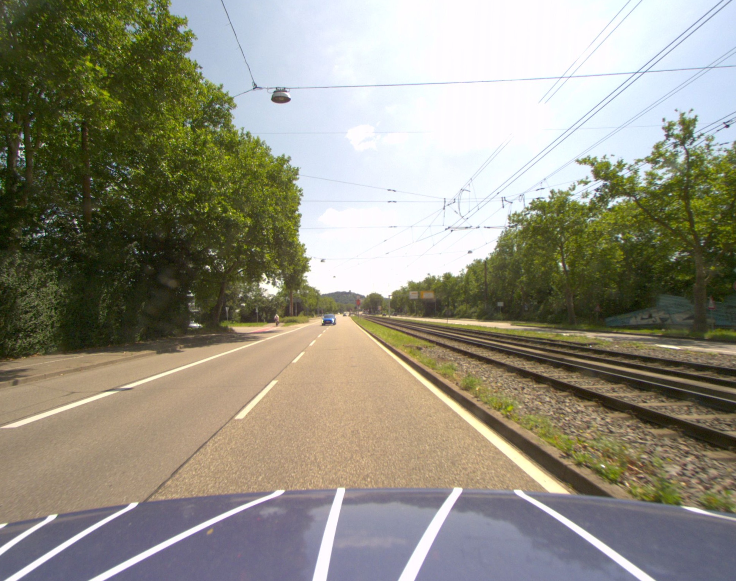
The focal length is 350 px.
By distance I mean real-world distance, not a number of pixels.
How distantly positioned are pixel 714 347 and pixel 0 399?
25659 mm

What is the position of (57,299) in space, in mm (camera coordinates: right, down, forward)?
(-12797, 393, 13216)

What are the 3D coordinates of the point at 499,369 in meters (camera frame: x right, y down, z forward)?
(3.46, 2.14, 9.43)

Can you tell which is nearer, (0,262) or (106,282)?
(0,262)

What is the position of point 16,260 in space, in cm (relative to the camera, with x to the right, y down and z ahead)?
(-1281, -109, 1168)

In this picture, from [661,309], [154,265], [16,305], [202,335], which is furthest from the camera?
[661,309]

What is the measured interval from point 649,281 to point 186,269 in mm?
52205

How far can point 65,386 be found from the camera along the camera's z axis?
849 centimetres

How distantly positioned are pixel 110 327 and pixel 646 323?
159 ft

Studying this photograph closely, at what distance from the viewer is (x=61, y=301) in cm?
1342

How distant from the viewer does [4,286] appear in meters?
11.1

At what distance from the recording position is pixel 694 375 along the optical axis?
910cm

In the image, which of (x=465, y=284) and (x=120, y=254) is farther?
(x=465, y=284)

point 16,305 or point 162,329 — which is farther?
point 162,329

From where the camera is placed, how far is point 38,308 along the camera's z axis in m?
12.2

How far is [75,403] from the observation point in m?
6.65

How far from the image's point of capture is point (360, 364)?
11.1 m

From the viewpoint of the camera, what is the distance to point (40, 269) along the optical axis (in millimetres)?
14357

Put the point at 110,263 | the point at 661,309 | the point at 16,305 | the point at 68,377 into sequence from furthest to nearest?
the point at 661,309
the point at 110,263
the point at 16,305
the point at 68,377

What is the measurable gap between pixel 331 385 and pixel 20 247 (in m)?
13.3

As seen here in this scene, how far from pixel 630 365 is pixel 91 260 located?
68.5 ft

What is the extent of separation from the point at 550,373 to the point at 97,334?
18.4 meters

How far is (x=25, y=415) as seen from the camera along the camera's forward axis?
577 centimetres
